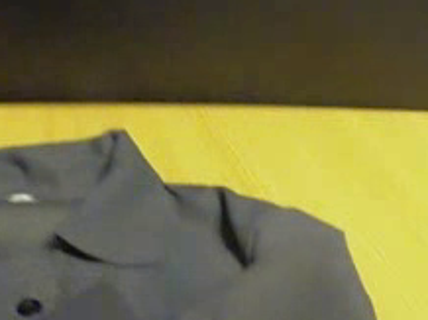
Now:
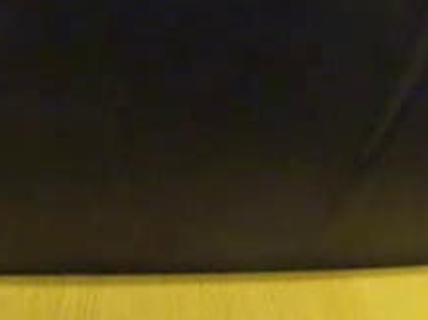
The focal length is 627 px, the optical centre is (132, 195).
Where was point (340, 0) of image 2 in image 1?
out of view
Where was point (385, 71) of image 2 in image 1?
out of view
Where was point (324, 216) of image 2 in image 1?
out of view
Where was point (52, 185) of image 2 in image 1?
out of view
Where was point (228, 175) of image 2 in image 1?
out of view
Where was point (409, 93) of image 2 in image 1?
out of view
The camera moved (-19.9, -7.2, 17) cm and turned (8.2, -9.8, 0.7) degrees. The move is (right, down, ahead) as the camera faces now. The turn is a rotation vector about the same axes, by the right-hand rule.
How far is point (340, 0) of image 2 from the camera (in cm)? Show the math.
Same point in image 1: out of view, so can't triangulate
Depth ≈ 26.1 cm
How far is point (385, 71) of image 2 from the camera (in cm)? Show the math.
Same point in image 1: out of view, so can't triangulate
Depth ≈ 28.8 cm
